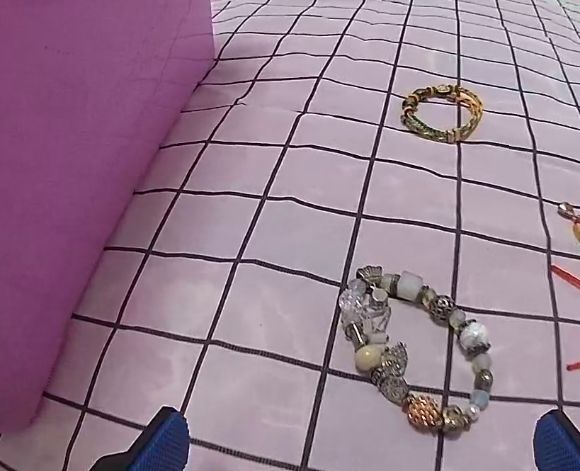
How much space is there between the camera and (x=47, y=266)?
0.161 m

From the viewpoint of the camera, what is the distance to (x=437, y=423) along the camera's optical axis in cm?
13.5

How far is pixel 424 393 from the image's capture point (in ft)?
0.484

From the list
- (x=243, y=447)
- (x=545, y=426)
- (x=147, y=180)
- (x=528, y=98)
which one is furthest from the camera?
(x=528, y=98)

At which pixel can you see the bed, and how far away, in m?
(292, 214), 0.204 m

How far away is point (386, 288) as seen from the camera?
0.576 ft

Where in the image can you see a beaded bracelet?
[416,359]

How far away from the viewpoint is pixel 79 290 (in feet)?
0.614

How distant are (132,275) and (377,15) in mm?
318

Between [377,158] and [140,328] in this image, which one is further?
[377,158]

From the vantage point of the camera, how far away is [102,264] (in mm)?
200

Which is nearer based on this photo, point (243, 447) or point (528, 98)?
point (243, 447)

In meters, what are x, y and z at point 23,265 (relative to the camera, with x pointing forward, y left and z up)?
(0.145, 0.104, -0.008)

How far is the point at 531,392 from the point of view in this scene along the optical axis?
140 millimetres

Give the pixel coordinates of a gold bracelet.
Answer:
(442, 112)

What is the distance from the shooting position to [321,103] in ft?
0.867

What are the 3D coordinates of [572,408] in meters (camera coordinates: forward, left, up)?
(0.133, -0.109, -0.066)

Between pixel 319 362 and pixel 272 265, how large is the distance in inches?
1.92

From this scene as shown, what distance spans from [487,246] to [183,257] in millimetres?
140

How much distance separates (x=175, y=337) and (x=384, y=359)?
0.084 metres
